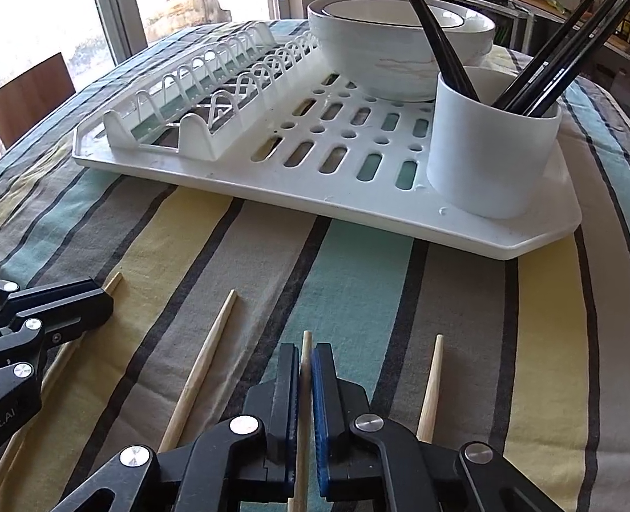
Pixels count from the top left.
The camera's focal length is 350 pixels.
**Work out whether the white dish rack @ <303, 201> or the white cup @ <492, 158> is the more distant one.**
The white dish rack is the more distant one.

**What's the z-distance of the spot at <36, 356> from the camera, in cm?**
9.7 centimeters, roughly.

**Report the depth value at the spot at <222, 371>. I need it in cm.**
Around 13.6 centimeters.

**What is the true 3D distance from the white dish rack @ <303, 201> to the white cup @ <492, 158>, in cm?**
~9.5 centimeters

**closest to cam between the spot at <90, 236> and the spot at <419, 100>?**
The spot at <90, 236> is in front.

**Am I right that the spot at <412, 443> is closer to the camera than the spot at <586, 214>, or not? Answer yes or no.**
yes

**Range to the spot at <161, 107>, in cm?**
Maybe 25.7 centimeters.

**I'm wondering how far the spot at <90, 236> is from the spot at <586, 214>. I need it in cm.**
32.9 centimeters or so.

